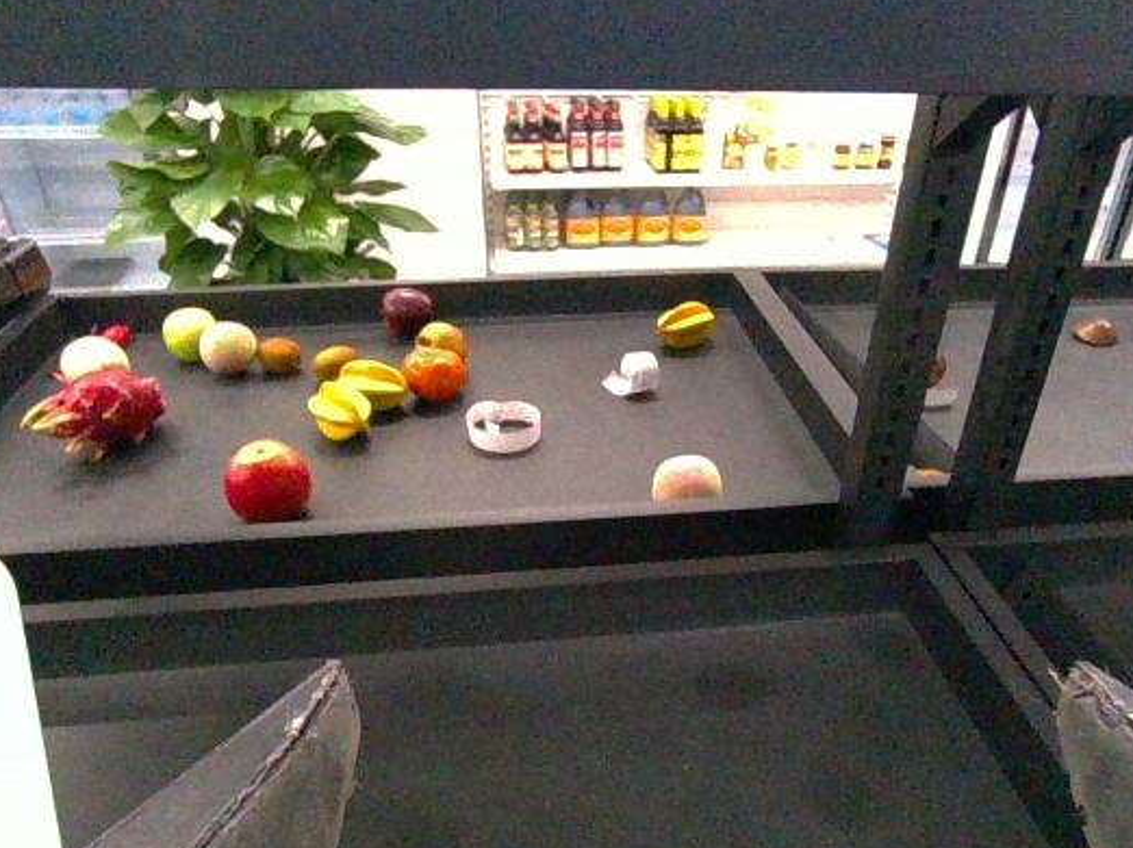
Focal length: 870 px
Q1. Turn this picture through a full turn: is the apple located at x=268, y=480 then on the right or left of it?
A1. Left.

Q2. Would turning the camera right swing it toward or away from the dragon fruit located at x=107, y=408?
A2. Away from.

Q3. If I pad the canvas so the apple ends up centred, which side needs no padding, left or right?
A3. Right.

